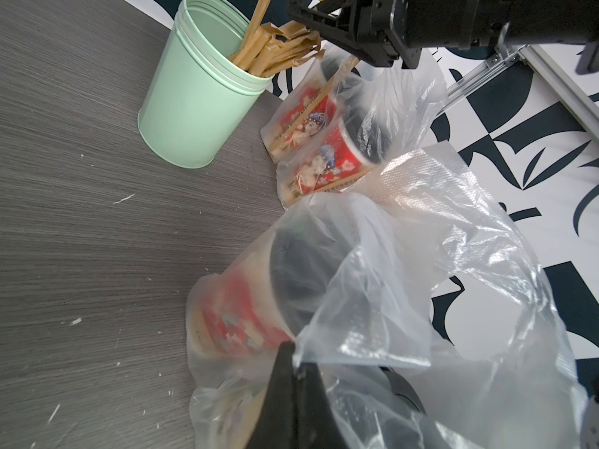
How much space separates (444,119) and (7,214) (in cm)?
91.3

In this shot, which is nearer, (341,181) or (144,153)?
(144,153)

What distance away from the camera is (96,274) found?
8.59 inches

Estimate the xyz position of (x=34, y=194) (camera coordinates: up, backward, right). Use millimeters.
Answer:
(24, -208, -230)

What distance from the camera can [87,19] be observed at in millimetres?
314

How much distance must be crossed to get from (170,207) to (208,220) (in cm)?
4.7

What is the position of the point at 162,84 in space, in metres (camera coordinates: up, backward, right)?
(0.135, -0.248, -0.140)

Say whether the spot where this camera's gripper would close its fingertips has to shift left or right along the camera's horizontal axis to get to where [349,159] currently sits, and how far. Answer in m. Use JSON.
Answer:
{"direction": "right", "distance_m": 0.071}

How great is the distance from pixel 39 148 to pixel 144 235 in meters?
0.116

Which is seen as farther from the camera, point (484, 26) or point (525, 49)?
point (525, 49)

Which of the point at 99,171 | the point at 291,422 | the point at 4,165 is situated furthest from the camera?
the point at 99,171

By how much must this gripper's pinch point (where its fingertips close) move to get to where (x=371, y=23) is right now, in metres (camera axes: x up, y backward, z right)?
(0.174, -0.069, 0.051)

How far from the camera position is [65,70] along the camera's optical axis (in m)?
0.268

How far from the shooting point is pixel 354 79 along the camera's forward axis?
31.6cm

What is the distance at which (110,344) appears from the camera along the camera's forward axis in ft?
0.676

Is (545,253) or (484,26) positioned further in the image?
(545,253)

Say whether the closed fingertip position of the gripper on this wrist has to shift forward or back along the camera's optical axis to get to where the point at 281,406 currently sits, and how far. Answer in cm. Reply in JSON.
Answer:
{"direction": "back", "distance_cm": 2.9}

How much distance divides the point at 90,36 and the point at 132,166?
0.185 m

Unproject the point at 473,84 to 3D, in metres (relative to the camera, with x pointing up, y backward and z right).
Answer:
(0.359, -0.693, 0.476)

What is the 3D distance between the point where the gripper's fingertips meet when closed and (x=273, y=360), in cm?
1.4

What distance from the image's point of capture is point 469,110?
706 millimetres

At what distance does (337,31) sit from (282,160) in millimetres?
243

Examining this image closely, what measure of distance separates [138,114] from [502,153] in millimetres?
792

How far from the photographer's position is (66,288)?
0.200 meters

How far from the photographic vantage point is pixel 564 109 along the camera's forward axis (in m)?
0.575

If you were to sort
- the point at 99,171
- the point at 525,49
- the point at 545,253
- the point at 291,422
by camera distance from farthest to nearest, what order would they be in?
the point at 525,49
the point at 545,253
the point at 99,171
the point at 291,422

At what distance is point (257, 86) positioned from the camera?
25.4 cm
